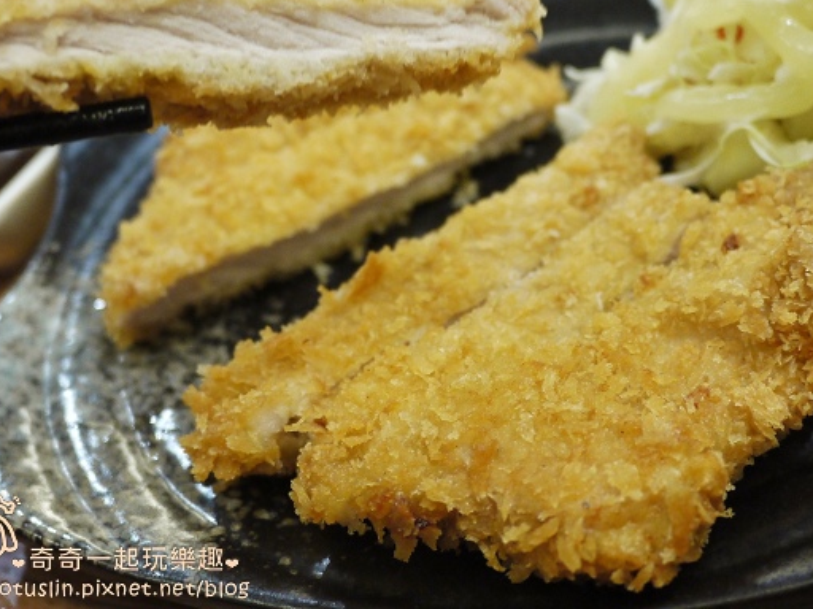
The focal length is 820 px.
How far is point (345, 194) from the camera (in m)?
0.233
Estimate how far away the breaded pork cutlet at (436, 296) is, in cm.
19.7
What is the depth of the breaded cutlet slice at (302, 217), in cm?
24.0
